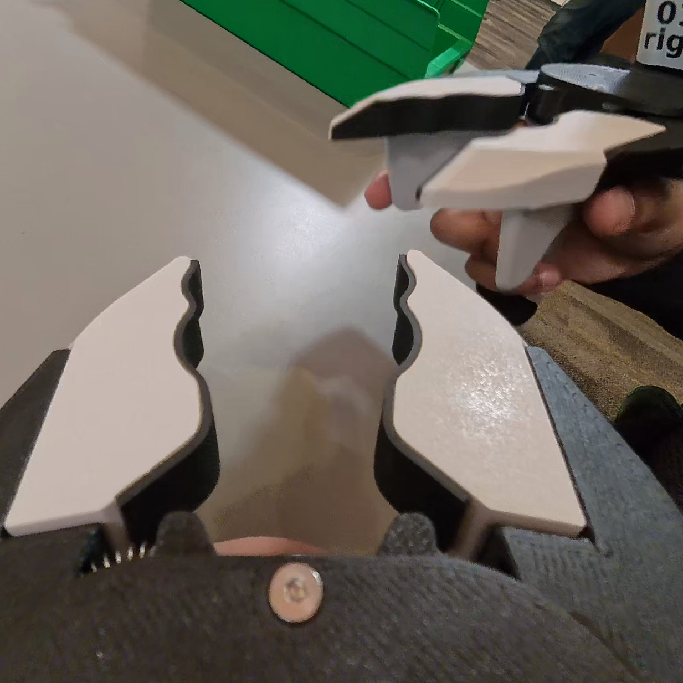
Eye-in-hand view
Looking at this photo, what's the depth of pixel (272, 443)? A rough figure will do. about 192 millimetres
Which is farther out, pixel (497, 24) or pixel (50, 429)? pixel (497, 24)
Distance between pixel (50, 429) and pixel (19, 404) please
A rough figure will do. about 10 millimetres
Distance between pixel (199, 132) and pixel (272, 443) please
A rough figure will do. about 218 millimetres
